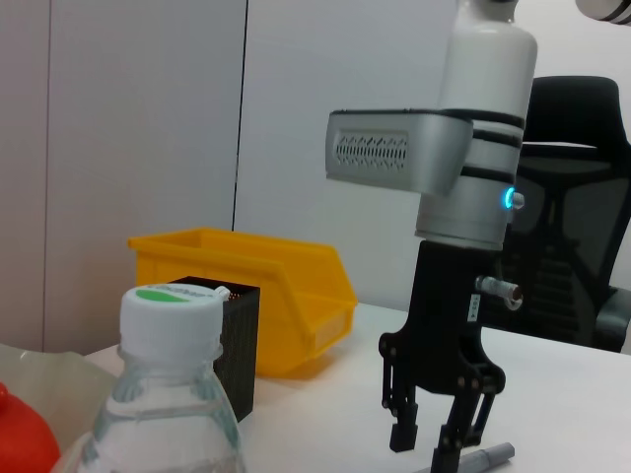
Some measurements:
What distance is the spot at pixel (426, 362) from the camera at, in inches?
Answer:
About 14.4 inches.
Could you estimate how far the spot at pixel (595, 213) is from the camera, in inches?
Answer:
About 64.3 inches.
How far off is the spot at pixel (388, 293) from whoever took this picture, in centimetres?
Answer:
About 92.5 centimetres.
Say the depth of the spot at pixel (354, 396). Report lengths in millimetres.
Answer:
About 567 millimetres.
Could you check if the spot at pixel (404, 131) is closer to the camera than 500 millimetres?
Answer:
Yes.
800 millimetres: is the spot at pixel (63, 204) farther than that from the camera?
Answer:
No.
